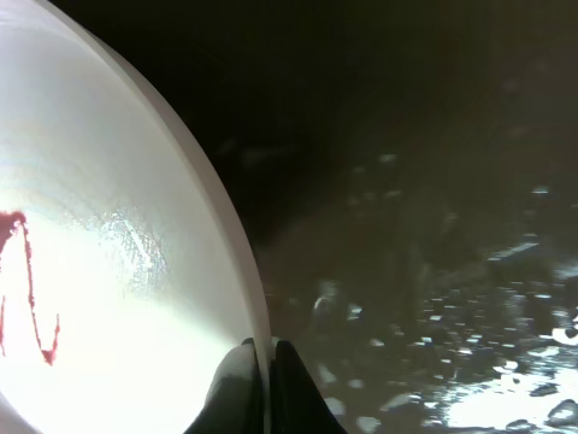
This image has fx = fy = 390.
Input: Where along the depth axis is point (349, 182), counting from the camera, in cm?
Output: Close to 10.8 centimeters.
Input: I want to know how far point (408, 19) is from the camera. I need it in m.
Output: The camera is 0.093 meters from point (408, 19).
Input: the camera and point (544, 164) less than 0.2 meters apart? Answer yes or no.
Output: Yes.
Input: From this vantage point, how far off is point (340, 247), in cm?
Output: It's 11.5 centimeters away.
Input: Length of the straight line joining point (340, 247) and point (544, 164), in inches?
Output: Roughly 2.1 inches.
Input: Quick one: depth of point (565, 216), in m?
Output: I'd estimate 0.097 meters.
